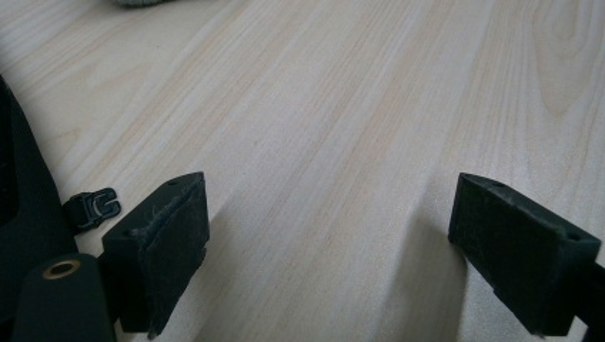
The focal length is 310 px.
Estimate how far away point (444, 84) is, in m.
0.135
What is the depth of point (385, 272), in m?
0.099
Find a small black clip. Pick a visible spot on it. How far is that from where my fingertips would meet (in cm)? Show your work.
Where the fingertips would meet: at (329, 191), depth ≈ 11.4 cm
Small black clip: at (92, 207), depth ≈ 10.2 cm
Ahead = object depth − fingertip depth = 10.2 − 11.4 = -1.2 cm
Right of the fingertips ≈ -7.9 cm
Down from the fingertips ≈ 0.5 cm
Distance = √(ahead² + right² + down²) = √((-1.2)² + (-7.9)² + 0.5²) = 8.0 cm
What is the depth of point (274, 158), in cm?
11.8
